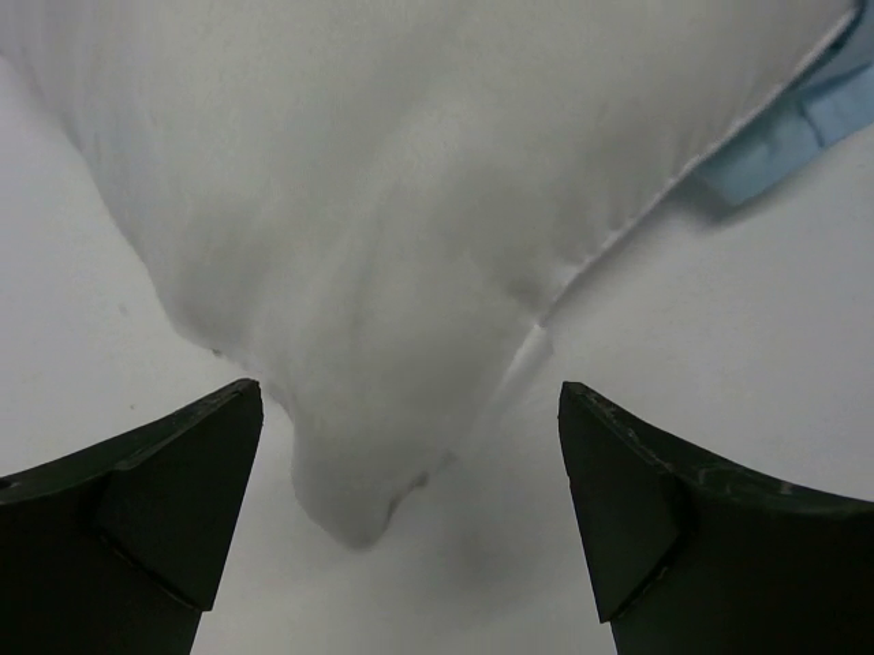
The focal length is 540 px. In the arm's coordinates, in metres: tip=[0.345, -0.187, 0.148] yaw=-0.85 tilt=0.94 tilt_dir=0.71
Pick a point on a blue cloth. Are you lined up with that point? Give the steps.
Blue cloth: pixel (826, 105)
Spot straight below the gripper: (415, 378)
Offset right in the image ≈ 0.179 m
Offset up in the image ≈ 0.120 m
Image right, in the arm's axes = (cos(yaw), sin(yaw)) = (cos(-0.85), sin(-0.85)) = (0.660, -0.751)
Image up, in the arm's axes = (-sin(yaw), cos(yaw)) = (0.751, 0.660)
Move = offset right * image right + offset up * image up = 0.179 * (0.660, -0.751) + 0.120 * (0.751, 0.660) = (0.208, -0.055) m
New position = tip + move = (0.345, -0.187) + (0.208, -0.055) = (0.553, -0.242) m
Length of the move = sqrt(0.208^2 + (-0.055)^2) = 0.215 m
Lined up (within 0.02 m)? 0.215 >= 0.02, so no
